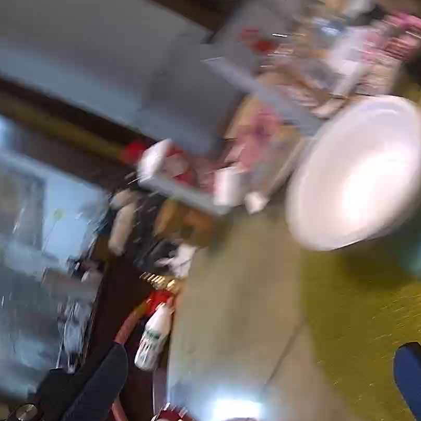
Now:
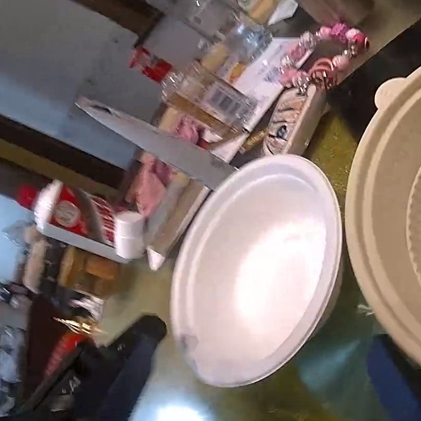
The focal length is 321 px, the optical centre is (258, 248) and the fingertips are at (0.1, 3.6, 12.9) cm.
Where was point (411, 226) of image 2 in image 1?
out of view
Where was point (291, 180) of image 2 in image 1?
[388, 114]
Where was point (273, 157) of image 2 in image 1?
[374, 98]
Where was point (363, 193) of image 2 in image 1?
out of view
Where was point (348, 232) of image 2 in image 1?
out of view
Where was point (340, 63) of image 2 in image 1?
[413, 44]
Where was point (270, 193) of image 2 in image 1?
[371, 126]
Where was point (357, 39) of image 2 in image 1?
out of view
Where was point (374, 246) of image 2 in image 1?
out of view
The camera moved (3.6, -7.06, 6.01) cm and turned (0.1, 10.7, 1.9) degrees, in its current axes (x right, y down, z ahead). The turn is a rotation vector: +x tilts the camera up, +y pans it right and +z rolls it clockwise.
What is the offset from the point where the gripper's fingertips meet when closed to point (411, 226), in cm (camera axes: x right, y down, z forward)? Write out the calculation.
In image 1: out of view, so can't triangulate
Depth by eye ≈ 13.8 cm
Right of the camera ≈ 7.2 cm
Down from the camera ≈ -1.0 cm
Offset = (right, down, depth) − fingertips = (7.2, -1.0, 13.8) − (0.1, 3.6, 12.9) = (7.1, -4.6, 0.9) cm
Between the fingers? no
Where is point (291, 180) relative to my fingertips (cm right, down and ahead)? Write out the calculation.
In image 1: (388, 114)
Lens distortion: too large to triangulate
Depth by eye ≈ 17.3 cm
Right of the camera = (x − centre x) × depth / focal length = (291 − 258) × 17.3 / 321 = 1.8 cm
Down from the camera = (y − centre y) × depth / focal length = (180 − 248) × 17.3 / 321 = -3.7 cm
Offset = (right, down, depth) − fingertips = (1.8, -3.7, 17.3) − (0.1, 3.6, 12.9) = (1.7, -7.3, 4.4) cm
Between the fingers? no
